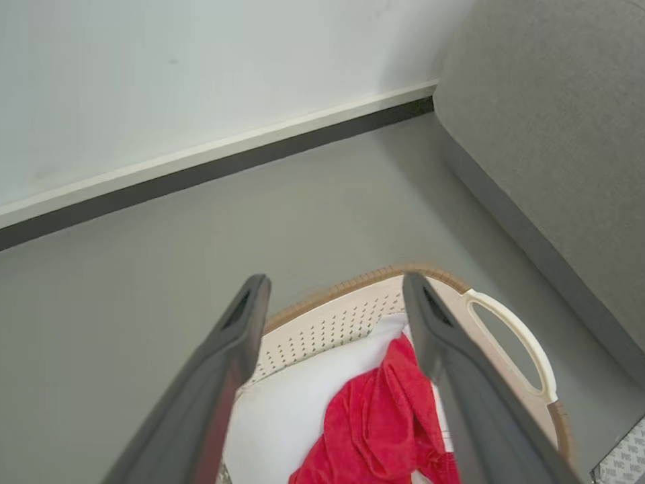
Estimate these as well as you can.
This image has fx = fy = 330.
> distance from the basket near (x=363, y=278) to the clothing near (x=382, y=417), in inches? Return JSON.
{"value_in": 5.2}
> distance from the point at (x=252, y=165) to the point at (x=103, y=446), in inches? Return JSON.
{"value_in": 17.5}
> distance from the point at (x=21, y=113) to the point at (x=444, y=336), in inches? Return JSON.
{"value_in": 19.7}
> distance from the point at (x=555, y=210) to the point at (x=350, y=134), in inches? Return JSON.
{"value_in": 14.8}
